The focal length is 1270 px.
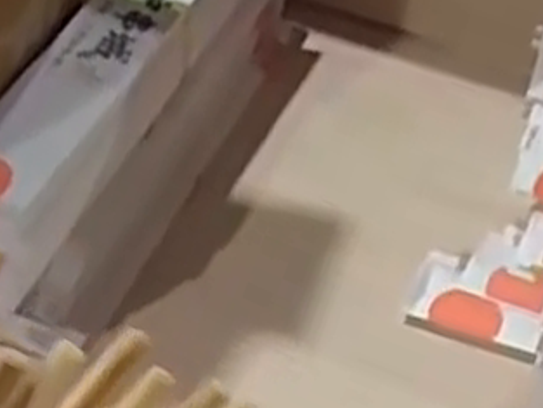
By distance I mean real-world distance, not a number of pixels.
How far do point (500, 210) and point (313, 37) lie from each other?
0.181 metres

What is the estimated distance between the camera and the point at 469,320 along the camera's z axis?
0.551 metres

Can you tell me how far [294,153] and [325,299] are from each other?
0.103 metres

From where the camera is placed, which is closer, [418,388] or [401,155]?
[418,388]

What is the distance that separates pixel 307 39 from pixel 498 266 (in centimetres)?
21.0

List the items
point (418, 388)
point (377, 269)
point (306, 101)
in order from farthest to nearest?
point (306, 101), point (377, 269), point (418, 388)

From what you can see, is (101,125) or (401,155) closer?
(101,125)

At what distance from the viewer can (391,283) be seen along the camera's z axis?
1.874ft

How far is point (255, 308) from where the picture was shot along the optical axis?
563 mm

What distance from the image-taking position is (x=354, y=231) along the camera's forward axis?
0.597m

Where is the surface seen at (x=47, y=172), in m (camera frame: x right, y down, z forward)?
(-0.089, -0.013, 0.500)

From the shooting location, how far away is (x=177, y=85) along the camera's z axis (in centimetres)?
60.9

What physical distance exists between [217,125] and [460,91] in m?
0.125

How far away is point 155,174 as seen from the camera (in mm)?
608

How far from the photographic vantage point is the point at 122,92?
54.6cm

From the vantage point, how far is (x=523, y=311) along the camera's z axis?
0.549 meters

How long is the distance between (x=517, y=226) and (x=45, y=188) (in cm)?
21.8

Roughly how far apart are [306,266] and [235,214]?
4.9 centimetres

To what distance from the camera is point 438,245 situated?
0.585 m

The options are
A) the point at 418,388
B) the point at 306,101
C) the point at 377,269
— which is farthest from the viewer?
the point at 306,101

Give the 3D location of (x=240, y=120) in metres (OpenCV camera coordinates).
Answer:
(-0.017, -0.044, 0.674)

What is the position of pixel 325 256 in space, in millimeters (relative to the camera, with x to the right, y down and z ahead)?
(24, 24, 587)
